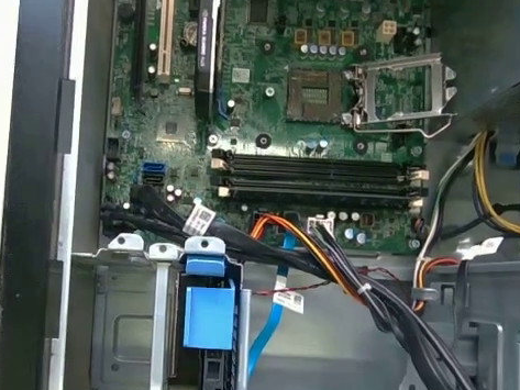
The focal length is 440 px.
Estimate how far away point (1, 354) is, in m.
0.170
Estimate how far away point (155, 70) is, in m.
0.330
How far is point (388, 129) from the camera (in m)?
0.326
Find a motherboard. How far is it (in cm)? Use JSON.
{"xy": [238, 96], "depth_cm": 33.6}
